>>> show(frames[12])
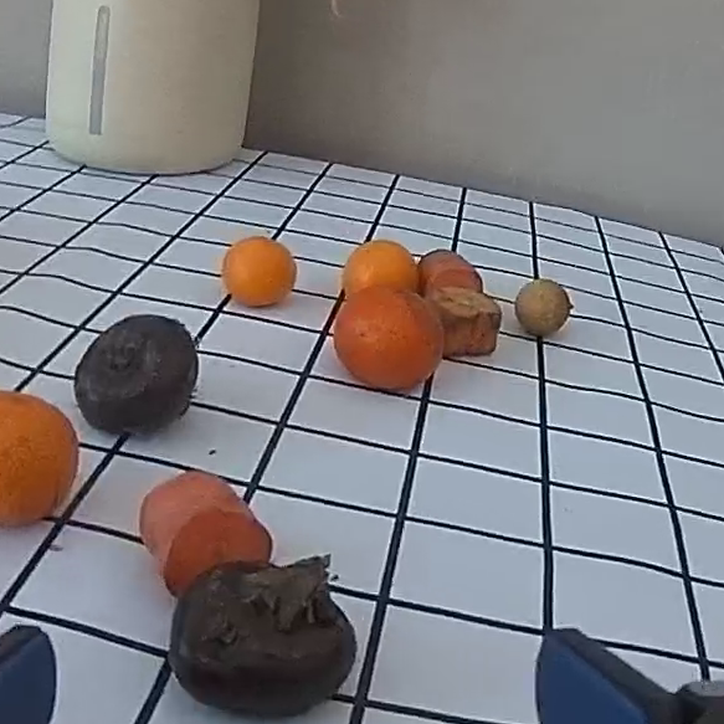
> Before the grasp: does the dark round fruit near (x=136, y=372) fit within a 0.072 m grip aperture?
Yep.
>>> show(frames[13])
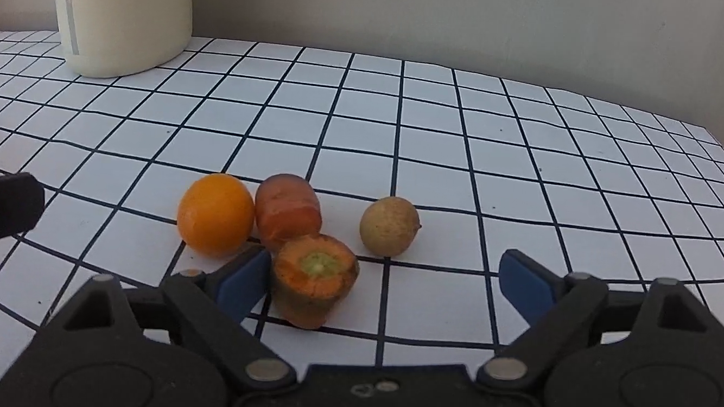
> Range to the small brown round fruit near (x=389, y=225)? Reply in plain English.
Maybe 0.171 m.
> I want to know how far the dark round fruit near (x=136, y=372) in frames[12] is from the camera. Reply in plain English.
Its depth is about 0.300 m.
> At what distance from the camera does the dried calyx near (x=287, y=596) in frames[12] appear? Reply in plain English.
0.211 m, roughly.
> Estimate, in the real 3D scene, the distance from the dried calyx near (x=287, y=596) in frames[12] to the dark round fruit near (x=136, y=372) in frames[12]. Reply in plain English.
Somewhere around 0.117 m.
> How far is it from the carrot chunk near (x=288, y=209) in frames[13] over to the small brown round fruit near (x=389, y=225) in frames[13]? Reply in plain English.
approx 0.043 m
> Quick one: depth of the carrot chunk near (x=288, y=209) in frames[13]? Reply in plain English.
I'd say 0.163 m.
